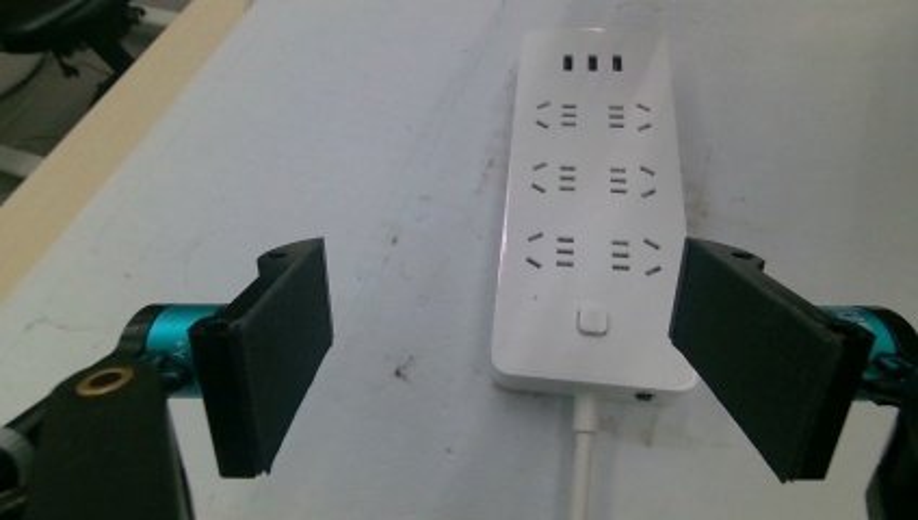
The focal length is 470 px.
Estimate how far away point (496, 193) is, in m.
0.275
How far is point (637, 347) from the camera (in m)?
0.198
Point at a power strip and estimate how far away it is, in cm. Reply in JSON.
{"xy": [594, 219], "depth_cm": 22.8}
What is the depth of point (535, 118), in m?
0.259
